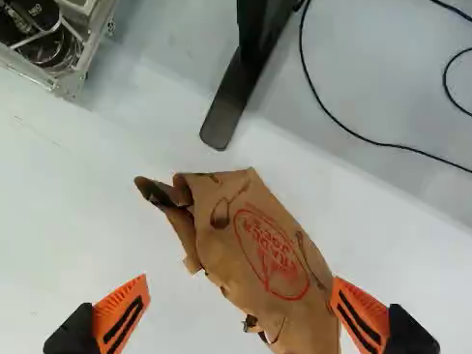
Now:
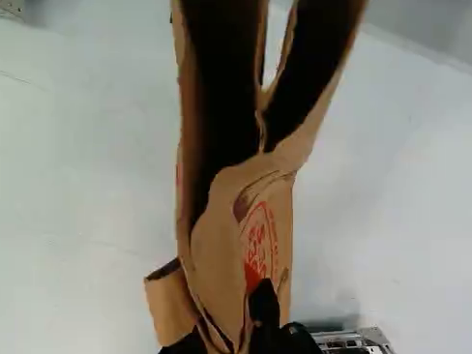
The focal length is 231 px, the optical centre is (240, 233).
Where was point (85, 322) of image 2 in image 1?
out of view
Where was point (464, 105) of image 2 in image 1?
[432, 242]
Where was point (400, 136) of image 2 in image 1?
[376, 258]
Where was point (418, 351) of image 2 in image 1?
out of view
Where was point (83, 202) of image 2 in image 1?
[75, 259]
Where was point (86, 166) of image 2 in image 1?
[89, 228]
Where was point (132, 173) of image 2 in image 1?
[131, 242]
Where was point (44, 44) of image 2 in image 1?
[87, 123]
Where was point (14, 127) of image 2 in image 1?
[34, 180]
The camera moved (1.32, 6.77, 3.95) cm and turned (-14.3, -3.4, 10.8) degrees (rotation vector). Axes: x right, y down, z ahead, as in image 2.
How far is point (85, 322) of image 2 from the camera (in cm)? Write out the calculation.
Match in image 1: out of view, so can't triangulate
Estimated depth ≈ 70.2 cm
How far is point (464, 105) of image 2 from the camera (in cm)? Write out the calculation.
Match in image 1: (432, 242)
Lens distortion: too large to triangulate
Estimated depth ≈ 48.0 cm
